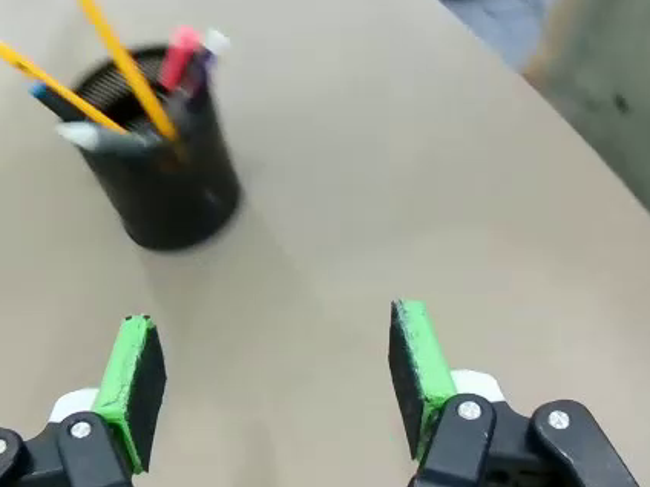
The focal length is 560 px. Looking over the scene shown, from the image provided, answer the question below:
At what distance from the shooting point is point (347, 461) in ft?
0.856

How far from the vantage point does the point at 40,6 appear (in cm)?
48.6

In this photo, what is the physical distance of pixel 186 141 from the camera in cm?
26.6

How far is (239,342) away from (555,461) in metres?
0.225

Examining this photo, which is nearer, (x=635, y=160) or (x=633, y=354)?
(x=633, y=354)

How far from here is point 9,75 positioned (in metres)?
0.430

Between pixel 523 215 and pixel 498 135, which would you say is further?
pixel 498 135

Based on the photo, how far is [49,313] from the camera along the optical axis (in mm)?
309

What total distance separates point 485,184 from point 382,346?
125 mm

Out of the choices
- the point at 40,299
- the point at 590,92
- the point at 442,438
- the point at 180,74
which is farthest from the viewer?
the point at 590,92

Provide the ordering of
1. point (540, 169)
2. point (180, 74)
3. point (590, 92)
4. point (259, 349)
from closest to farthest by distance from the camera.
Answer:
1. point (180, 74)
2. point (259, 349)
3. point (540, 169)
4. point (590, 92)

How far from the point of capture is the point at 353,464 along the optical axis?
26.0cm

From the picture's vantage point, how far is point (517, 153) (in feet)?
1.153

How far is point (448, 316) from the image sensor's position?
0.297m

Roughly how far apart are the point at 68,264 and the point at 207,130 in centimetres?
13.2

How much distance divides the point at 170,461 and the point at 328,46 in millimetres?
317

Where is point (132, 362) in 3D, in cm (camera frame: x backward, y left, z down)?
(-11.9, 4.3, 2.7)

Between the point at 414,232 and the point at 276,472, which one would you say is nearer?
the point at 276,472

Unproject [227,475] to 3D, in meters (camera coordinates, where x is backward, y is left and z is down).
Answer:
(-0.259, 0.046, 0.117)

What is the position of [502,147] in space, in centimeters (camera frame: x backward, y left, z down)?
(-35.4, -11.8, -6.2)

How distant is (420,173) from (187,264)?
15.4cm

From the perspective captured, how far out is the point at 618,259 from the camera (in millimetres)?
307

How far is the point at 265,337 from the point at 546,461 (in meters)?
0.218
